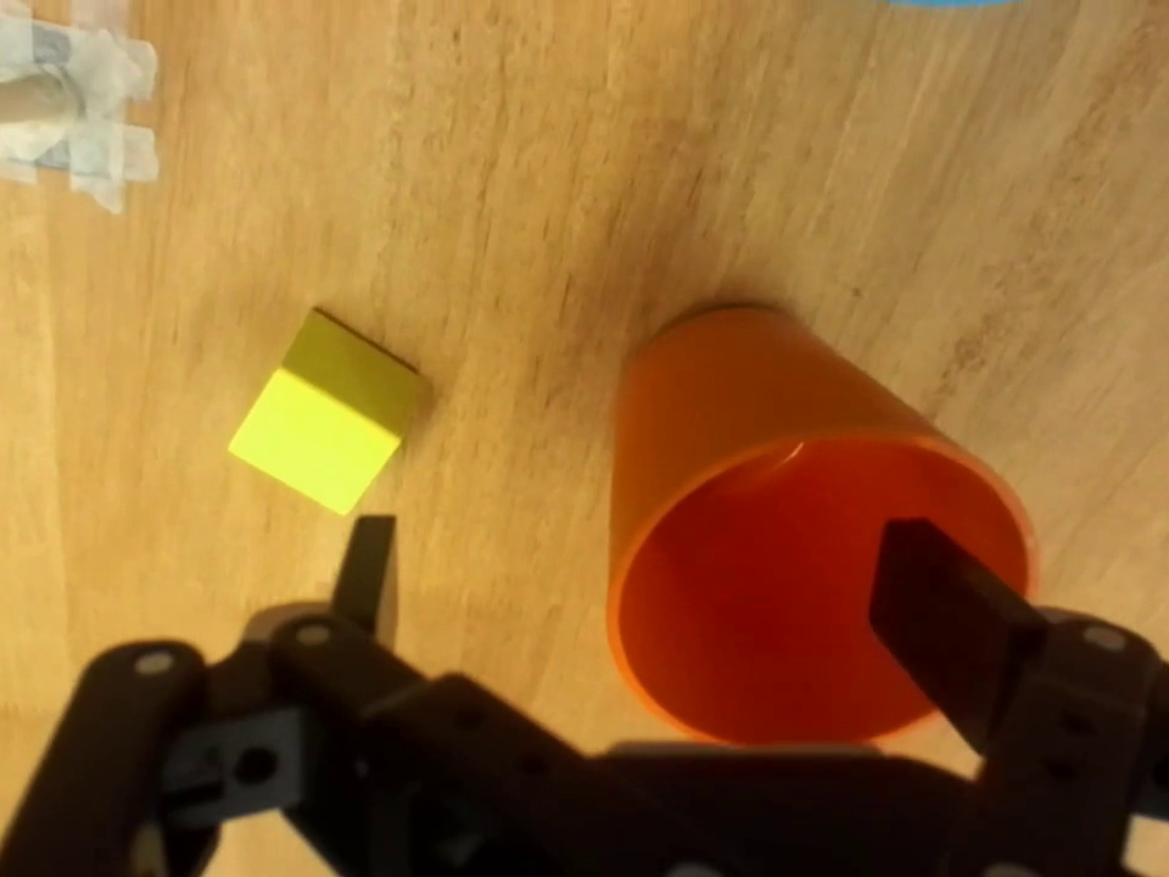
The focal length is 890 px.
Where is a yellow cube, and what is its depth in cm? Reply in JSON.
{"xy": [334, 409], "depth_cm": 21.0}
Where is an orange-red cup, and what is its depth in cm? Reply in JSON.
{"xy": [761, 564], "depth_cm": 22.2}
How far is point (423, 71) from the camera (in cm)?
19.9
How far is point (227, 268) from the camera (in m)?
0.22
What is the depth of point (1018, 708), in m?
0.09
